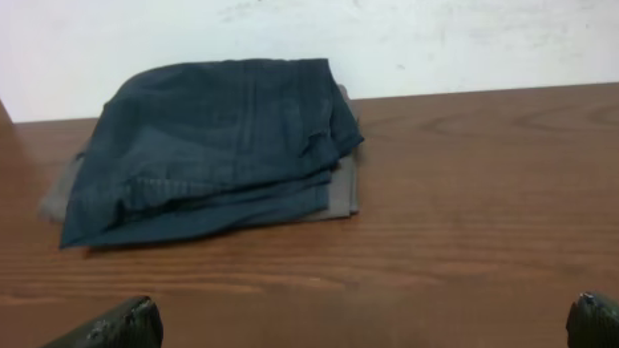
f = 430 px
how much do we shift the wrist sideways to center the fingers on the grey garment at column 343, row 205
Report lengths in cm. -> Something like 1.9 cm left.
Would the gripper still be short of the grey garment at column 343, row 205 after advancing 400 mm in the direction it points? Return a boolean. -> False
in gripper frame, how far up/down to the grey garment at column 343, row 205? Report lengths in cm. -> The gripper should go 13.0 cm down.
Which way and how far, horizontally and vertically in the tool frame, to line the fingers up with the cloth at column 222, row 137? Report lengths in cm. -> You'd move 14.1 cm left and 9.1 cm down.
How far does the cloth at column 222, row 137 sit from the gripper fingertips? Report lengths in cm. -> I'd put it at 36.4 cm.
